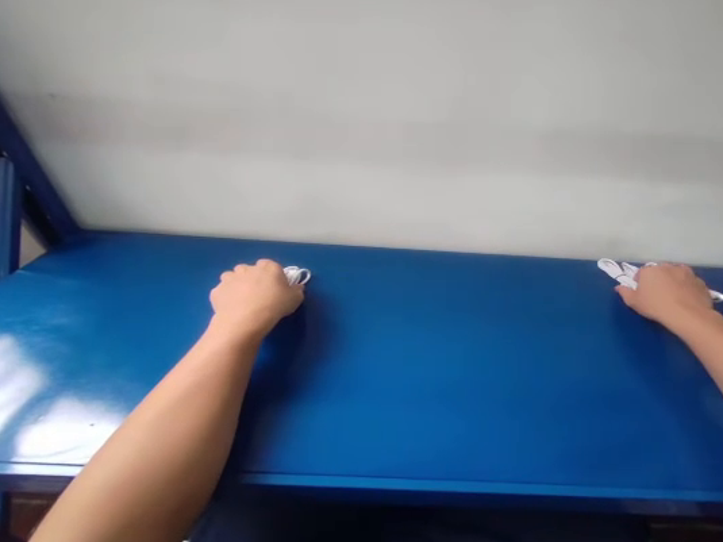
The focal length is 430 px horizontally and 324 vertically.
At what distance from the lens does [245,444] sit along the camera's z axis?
0.43 metres

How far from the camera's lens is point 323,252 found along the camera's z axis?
2.113 feet

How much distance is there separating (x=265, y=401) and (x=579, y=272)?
0.45m

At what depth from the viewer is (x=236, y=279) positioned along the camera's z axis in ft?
1.58

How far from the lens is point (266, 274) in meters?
0.47

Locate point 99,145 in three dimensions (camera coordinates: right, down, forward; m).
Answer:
(-0.312, -0.202, 0.562)

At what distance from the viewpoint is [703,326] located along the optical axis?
392 mm

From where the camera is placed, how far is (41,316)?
54.7 centimetres

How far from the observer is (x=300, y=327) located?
52.2 centimetres

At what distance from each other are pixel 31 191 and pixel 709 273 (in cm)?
97.1

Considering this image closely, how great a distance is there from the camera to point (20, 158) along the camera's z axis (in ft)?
1.97

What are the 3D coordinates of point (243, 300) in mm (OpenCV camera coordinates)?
(-109, 36, 432)

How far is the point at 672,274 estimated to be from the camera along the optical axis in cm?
44.8

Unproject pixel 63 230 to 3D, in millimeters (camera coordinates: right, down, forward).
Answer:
(-418, -78, 676)
